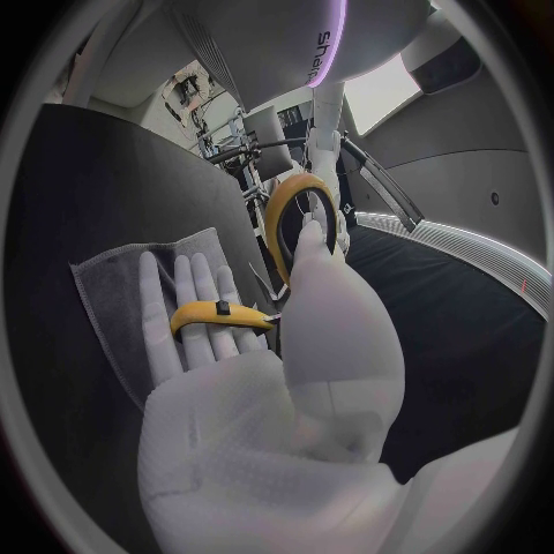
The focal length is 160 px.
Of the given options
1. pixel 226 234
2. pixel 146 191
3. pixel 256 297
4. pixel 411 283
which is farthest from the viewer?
pixel 411 283

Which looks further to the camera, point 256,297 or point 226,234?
point 256,297

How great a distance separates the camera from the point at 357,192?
2098 mm

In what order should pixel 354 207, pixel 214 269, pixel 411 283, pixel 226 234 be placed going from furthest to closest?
pixel 354 207, pixel 411 283, pixel 226 234, pixel 214 269

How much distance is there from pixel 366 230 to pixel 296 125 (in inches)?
73.01

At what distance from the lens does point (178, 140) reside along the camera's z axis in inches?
57.39

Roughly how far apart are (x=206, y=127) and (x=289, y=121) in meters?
1.517

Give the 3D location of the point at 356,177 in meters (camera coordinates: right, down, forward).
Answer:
(1.246, -1.192, 1.993)

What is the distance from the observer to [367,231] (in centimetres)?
201.0

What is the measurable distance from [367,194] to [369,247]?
719 millimetres

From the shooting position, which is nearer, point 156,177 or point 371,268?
point 156,177

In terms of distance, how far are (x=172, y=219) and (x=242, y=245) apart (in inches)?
12.93

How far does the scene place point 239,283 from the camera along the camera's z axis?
1.399 ft

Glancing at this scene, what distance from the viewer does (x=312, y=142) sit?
45.3 cm

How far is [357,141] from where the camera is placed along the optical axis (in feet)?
5.394

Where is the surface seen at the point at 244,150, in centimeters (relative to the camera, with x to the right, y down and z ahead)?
(-16.5, -54.8, 74.2)

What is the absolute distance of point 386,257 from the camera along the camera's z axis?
1.360 meters

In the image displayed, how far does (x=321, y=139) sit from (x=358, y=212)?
87.60 inches

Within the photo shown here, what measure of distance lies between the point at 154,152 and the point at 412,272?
1627mm

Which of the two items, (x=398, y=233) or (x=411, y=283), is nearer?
(x=411, y=283)

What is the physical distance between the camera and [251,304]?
0.474 meters

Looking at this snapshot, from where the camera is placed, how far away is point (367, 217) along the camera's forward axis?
203.2 centimetres

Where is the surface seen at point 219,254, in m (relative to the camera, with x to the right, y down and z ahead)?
(-0.126, -0.038, 0.346)
